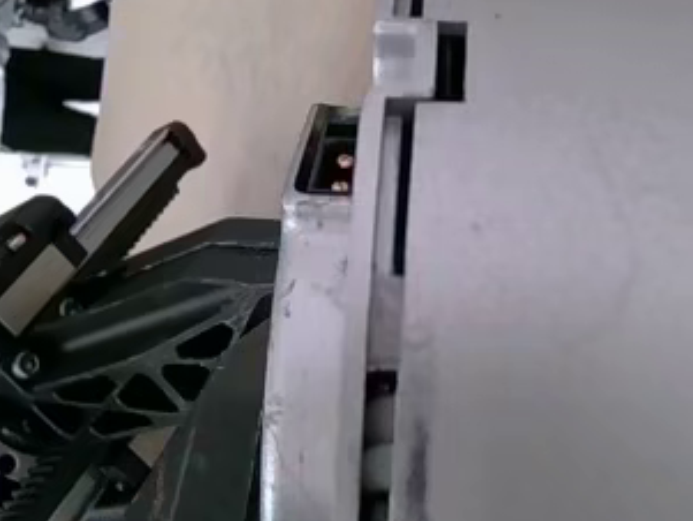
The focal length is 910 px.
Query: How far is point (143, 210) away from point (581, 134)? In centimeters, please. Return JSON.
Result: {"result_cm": 12}
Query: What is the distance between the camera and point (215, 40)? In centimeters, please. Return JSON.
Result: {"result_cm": 35}
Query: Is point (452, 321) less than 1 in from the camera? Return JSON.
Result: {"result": false}
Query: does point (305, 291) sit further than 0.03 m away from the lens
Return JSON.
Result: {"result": true}
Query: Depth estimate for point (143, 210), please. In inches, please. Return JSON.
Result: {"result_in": 7}
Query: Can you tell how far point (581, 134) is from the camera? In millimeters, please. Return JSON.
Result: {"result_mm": 63}
